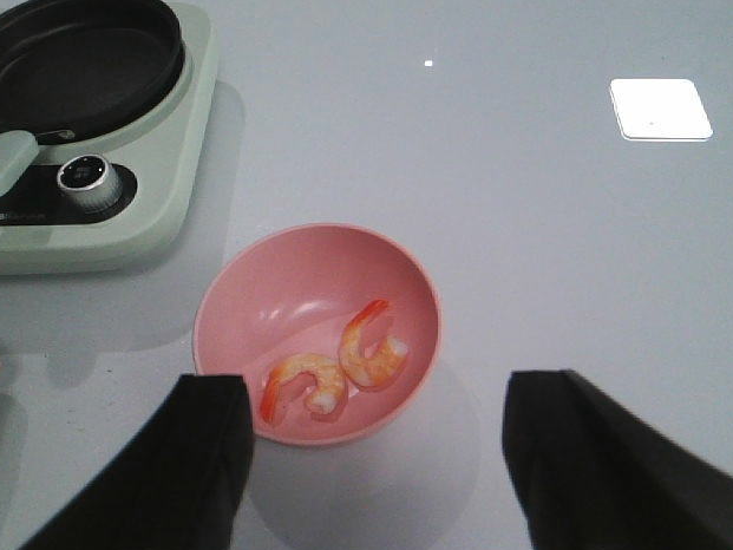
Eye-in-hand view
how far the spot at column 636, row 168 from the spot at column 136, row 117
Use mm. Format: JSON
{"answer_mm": 370}
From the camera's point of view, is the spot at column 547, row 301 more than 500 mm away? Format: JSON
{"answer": false}
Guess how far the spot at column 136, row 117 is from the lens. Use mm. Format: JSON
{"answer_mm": 404}
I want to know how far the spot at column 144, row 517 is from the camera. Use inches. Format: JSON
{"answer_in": 3}
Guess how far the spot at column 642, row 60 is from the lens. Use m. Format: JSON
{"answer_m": 0.51}
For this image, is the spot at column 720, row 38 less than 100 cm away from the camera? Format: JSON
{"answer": true}
